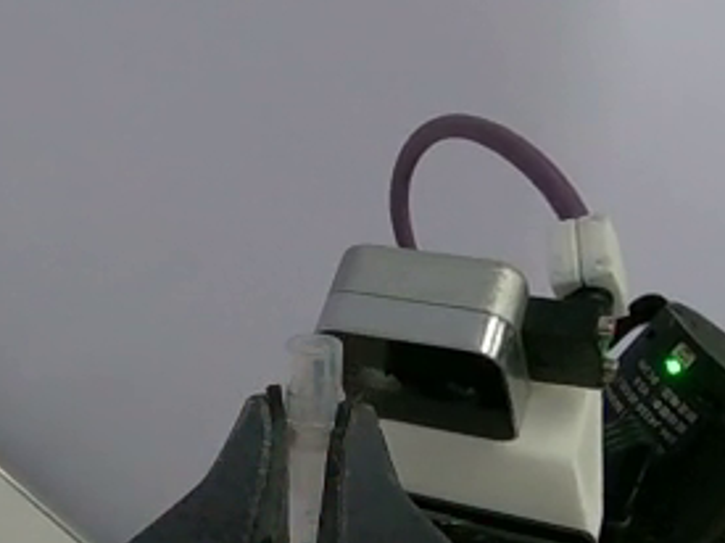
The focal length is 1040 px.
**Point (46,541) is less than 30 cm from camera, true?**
no

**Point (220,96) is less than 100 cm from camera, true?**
yes

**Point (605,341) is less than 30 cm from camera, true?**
yes

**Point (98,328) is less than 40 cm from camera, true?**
no

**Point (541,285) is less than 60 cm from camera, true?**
no

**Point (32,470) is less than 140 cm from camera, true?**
yes

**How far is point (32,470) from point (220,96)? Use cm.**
~34 cm

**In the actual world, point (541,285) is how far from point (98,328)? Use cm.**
~34 cm

